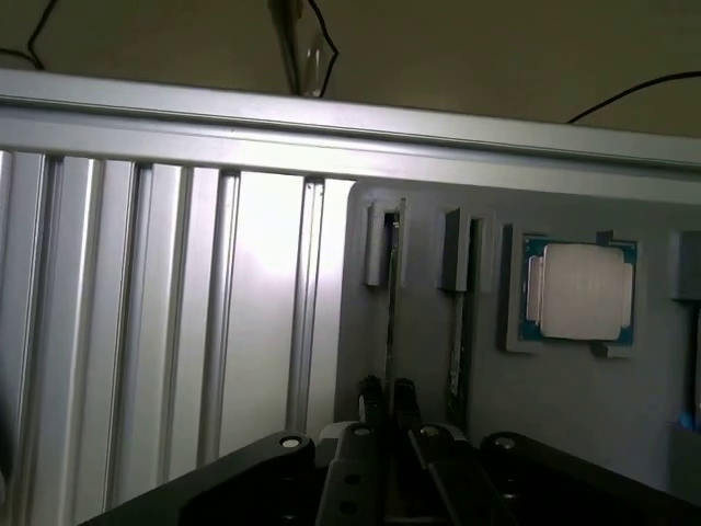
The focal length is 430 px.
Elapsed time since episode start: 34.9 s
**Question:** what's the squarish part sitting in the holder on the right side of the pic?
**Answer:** A CPU with a silver metal lid

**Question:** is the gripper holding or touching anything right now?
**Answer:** The fingertips are around the lower end of a thin upright piece in a grey slot, but I can't tell if they're touching it.

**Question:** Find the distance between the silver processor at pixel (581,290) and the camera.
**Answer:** 187 mm

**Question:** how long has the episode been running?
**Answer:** The episode has been running for 34.9 s.

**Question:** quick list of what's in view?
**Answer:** Ribbed metal panel, grey tray with slots, CPU, black gripper, thin black cables

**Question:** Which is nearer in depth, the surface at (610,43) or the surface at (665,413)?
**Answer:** The surface at (665,413)

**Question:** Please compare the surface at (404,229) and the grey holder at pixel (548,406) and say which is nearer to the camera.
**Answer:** The surface at (404,229)

